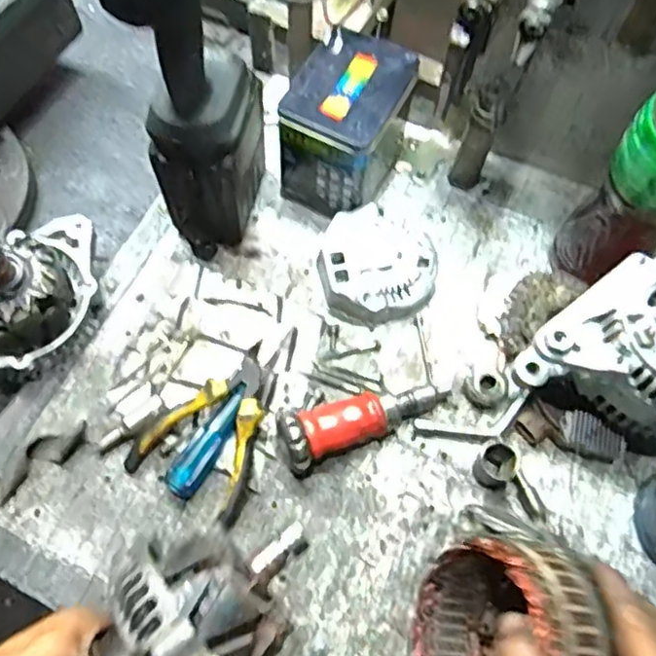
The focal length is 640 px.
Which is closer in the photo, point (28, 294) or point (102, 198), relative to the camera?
point (28, 294)

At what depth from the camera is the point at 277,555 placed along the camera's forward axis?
0.433 metres

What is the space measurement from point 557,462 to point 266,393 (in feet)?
0.846

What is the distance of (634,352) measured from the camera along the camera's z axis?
0.469 meters

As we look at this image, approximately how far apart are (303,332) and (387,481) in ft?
0.500

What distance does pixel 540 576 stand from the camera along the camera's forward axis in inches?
15.08

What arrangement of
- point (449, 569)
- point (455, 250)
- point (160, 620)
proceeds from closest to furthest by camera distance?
point (160, 620)
point (449, 569)
point (455, 250)

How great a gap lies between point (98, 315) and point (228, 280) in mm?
128

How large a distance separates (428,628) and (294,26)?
544mm

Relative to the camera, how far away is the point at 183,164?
53.2cm

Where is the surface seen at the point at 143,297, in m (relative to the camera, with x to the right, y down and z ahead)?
(-0.177, -0.030, 0.607)

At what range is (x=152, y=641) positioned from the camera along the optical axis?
1.162ft

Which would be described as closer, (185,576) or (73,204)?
(185,576)

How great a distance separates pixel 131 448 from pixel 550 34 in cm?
51.1

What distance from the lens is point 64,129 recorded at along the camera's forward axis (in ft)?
2.410

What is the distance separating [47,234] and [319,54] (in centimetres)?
30.4

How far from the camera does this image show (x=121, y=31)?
2.654 ft

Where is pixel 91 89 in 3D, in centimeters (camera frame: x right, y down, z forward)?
(-29.0, -29.2, 76.1)

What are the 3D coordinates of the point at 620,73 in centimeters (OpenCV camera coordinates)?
(25.3, -22.1, 55.9)

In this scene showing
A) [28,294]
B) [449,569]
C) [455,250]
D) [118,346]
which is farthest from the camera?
[455,250]

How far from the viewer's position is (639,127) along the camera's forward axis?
47.2 cm

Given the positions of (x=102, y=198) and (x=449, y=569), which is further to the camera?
(x=102, y=198)

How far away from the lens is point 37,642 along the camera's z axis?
14.77 inches
